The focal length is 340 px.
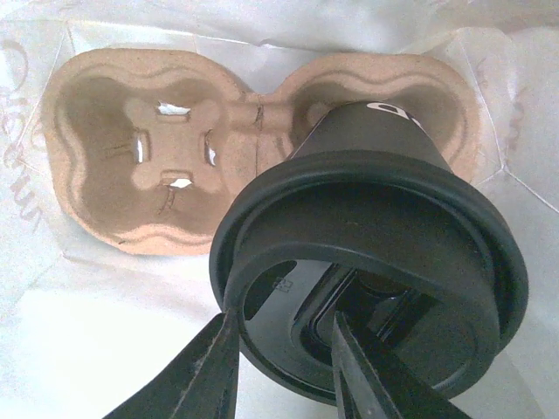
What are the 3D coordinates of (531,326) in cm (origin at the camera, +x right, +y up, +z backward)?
(14.3, -6.5, -18.9)

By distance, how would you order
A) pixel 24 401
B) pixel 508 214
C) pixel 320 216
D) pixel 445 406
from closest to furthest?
pixel 445 406
pixel 320 216
pixel 24 401
pixel 508 214

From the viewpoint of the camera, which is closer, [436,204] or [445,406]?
[445,406]

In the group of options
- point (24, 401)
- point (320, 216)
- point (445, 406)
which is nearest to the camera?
point (445, 406)

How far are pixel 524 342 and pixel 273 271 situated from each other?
178mm

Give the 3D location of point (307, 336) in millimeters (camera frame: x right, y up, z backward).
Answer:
(9, -36, -99)

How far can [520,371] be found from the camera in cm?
18.1

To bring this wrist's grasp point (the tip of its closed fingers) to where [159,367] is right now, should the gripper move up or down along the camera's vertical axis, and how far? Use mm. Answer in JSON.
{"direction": "down", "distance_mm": 54}

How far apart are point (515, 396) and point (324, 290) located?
6.36 inches

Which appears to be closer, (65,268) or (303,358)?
(303,358)

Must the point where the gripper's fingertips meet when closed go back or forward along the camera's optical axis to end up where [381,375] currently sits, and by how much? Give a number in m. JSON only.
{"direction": "back", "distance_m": 0.036}

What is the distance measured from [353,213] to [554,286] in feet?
0.61

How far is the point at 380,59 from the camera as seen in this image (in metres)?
0.14

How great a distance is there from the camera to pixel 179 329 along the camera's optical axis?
195 millimetres

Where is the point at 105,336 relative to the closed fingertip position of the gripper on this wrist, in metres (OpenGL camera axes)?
(-0.101, -0.039, -0.100)

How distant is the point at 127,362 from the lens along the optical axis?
0.19m

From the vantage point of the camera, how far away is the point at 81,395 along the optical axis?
7.28 inches

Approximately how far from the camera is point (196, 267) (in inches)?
8.17

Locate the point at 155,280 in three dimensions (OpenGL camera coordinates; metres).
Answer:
(-0.073, -0.042, -0.206)

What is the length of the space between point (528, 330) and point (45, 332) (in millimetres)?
275

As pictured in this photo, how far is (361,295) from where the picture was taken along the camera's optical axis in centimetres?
9.1

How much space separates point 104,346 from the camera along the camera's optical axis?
19.4cm

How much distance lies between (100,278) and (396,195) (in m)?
0.19

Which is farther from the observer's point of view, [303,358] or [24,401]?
[24,401]

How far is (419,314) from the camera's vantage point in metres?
0.09

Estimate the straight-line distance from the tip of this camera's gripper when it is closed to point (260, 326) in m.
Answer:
0.008

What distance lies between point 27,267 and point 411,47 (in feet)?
0.83
